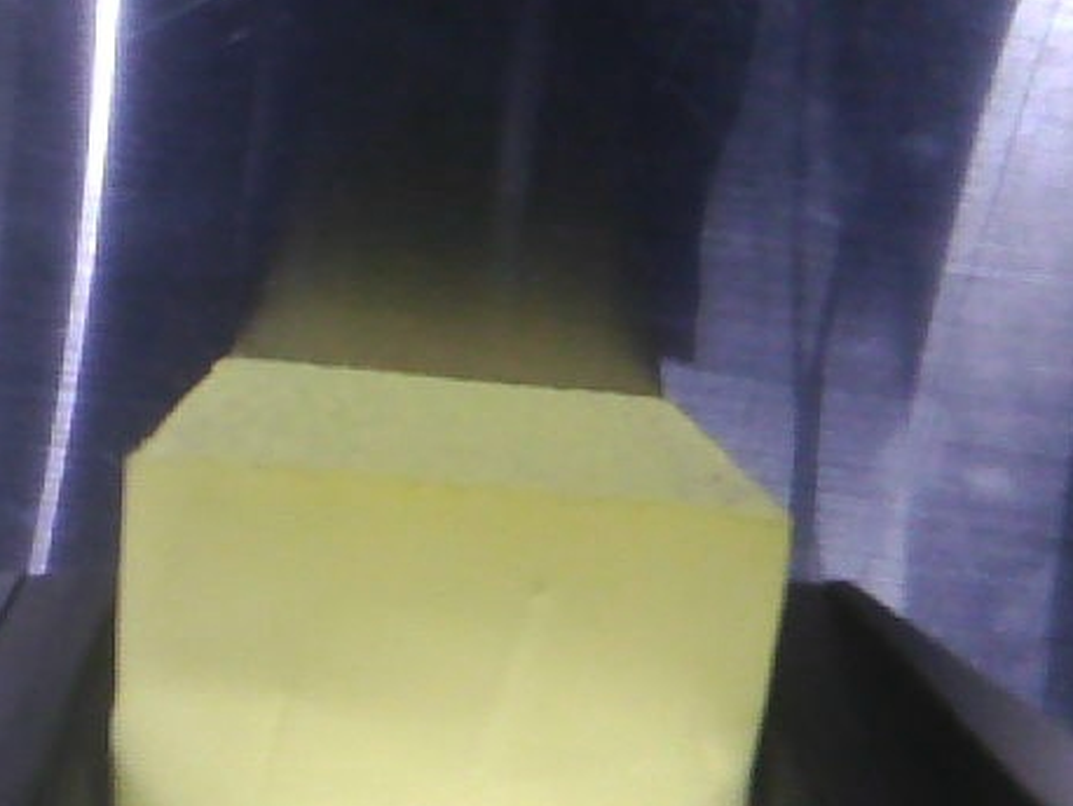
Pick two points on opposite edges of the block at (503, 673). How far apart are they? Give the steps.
True size ≈ 4.9 cm
Edges: (118, 654), (767, 686)
Apparent size = √((767 − 118)² + (686 − 654)²) = 650 px
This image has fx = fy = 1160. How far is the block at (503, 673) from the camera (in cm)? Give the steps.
Distance from the camera = focal length × true size ÷ apparent size = 1160 × 4.9 ÷ 650 = 8.7 cm
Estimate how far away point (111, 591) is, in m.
0.09
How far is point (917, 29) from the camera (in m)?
0.14
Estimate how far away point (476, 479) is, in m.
0.09
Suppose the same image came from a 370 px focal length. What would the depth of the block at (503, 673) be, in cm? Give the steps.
Distance from the camera = focal length × true size ÷ apparent size = 370 × 4.9 ÷ 650 = 2.8 cm
